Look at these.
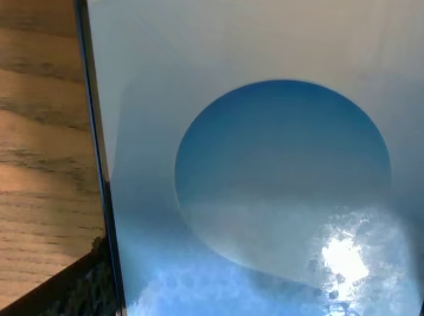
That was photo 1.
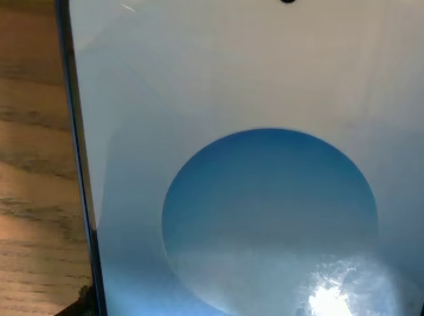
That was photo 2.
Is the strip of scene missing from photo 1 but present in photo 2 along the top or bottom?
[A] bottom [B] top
[B]
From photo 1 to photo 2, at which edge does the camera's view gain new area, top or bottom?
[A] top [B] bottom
[A]
